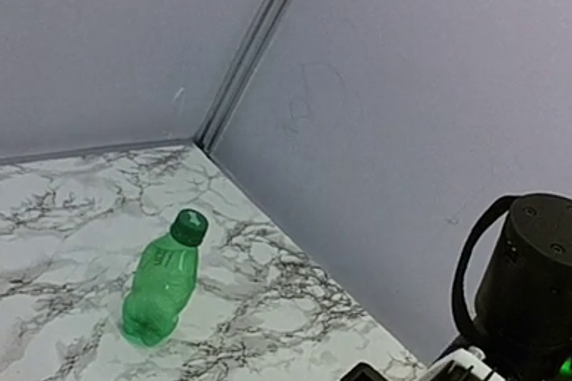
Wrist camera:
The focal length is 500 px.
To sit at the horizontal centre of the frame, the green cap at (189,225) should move right.
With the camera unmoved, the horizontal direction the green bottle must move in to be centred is right.
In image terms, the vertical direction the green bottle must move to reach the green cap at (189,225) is up.
